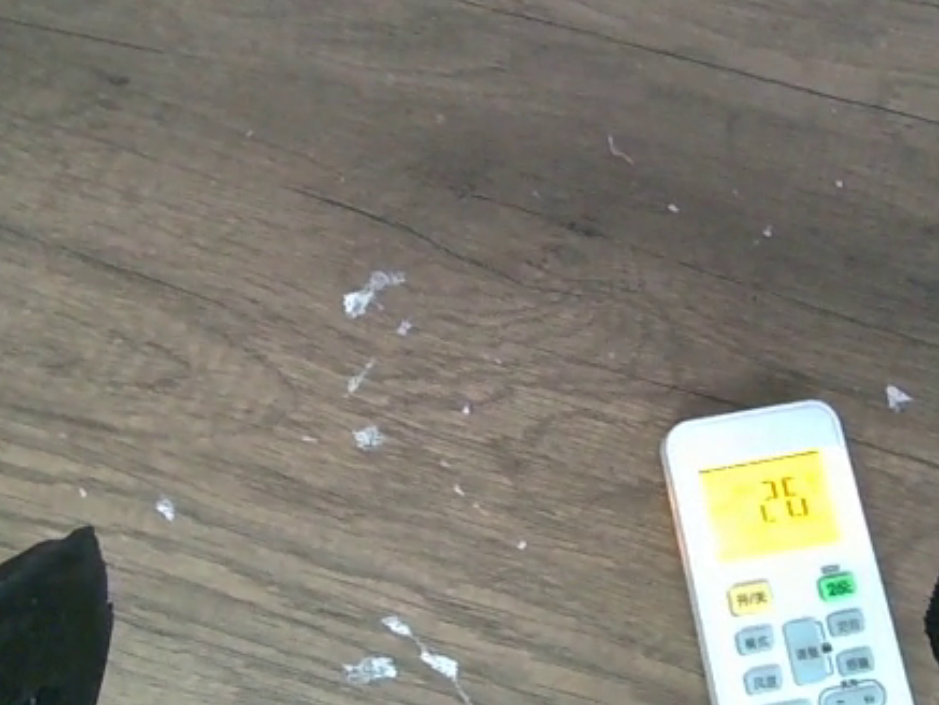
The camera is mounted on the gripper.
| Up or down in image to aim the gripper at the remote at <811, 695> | down |
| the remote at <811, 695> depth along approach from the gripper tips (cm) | 9.1 |
